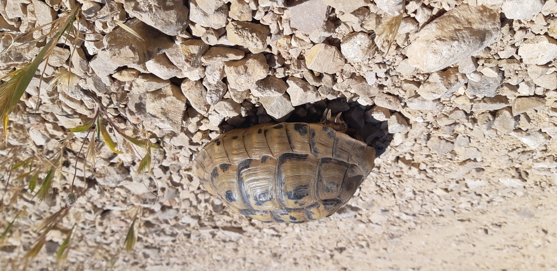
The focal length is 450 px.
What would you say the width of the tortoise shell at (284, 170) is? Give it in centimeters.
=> ~11 cm.
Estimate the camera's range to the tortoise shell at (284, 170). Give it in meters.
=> ~0.47 m.
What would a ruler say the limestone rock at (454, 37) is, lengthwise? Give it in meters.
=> ~0.09 m.
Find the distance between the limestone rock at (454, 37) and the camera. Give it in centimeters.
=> ~40 cm.
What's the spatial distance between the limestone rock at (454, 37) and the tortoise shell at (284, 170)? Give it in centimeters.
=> ~21 cm.
